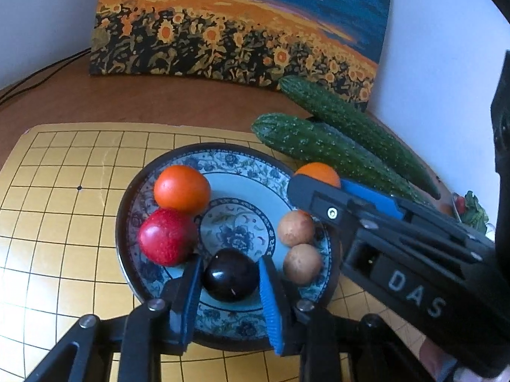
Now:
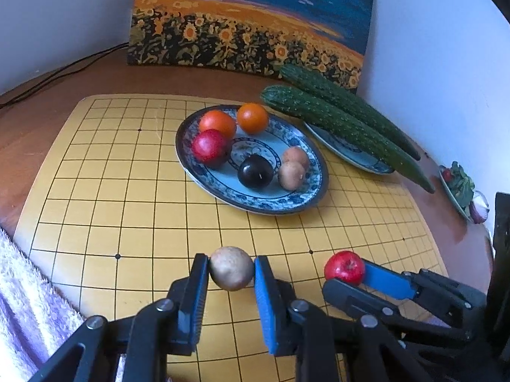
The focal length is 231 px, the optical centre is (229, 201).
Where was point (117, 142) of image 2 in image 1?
[50, 211]
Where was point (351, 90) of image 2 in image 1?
[361, 105]
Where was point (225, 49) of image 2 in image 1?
[211, 53]
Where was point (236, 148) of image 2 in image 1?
[210, 221]
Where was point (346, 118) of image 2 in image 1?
[370, 165]
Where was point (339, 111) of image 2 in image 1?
[362, 154]
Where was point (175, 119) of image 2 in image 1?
[128, 167]
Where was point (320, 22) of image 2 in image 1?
[330, 22]
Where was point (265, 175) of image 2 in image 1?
[249, 289]
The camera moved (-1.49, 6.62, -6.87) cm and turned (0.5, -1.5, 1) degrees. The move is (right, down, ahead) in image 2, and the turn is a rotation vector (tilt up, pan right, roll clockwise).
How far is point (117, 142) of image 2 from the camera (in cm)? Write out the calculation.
Same point in image 1: (50, 211)
Lens distortion: too large to triangulate
Depth by eye: about 19.7 cm
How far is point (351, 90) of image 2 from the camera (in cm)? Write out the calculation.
Same point in image 1: (361, 105)
Lens distortion: too large to triangulate
Depth by eye: about 43.9 cm
